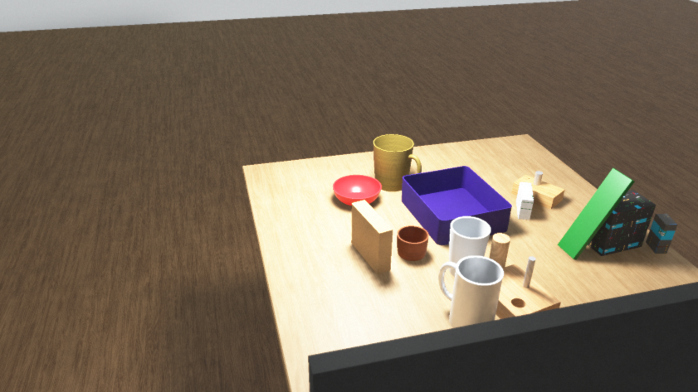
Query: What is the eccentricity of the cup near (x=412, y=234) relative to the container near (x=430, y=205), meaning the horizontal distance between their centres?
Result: 0.171 m
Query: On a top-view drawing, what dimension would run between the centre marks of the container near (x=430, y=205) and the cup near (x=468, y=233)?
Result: 0.193 m
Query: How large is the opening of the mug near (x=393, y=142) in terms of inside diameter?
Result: 0.088 m
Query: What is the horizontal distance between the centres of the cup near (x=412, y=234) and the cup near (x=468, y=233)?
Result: 0.109 m
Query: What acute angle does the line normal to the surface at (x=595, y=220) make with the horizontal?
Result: 29°
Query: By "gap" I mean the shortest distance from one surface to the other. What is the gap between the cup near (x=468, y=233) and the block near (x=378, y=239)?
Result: 0.103 m
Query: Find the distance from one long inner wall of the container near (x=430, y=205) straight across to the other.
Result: 0.161 m
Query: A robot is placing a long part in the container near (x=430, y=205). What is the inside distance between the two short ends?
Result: 0.186 m
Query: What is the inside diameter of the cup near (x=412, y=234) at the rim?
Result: 0.055 m
